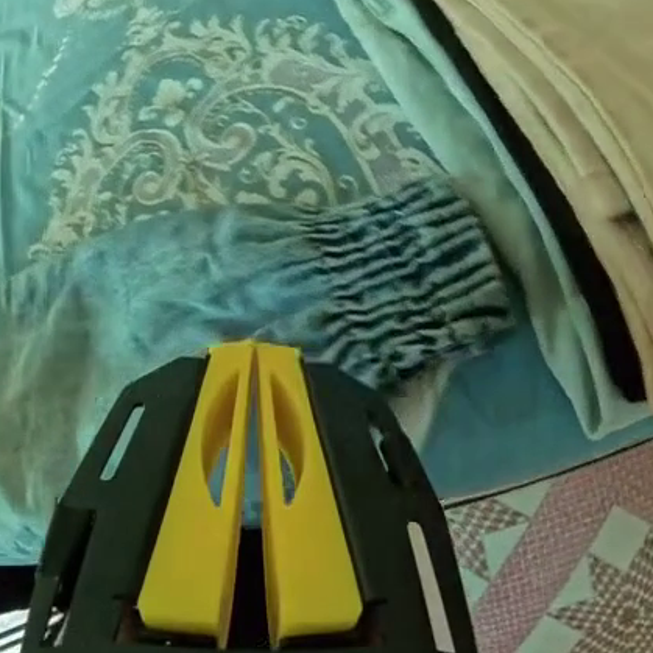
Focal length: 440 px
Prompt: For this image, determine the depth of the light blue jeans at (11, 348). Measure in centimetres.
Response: Approximately 31.7 cm.

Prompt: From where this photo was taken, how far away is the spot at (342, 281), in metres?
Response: Approximately 0.237 m.

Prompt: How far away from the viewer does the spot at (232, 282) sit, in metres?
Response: Approximately 0.250 m.

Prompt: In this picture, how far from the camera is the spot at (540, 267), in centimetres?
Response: Approximately 23.2 cm.

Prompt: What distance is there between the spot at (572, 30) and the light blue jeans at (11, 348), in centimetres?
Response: Approximately 44.8 cm.

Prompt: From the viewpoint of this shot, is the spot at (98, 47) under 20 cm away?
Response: No.

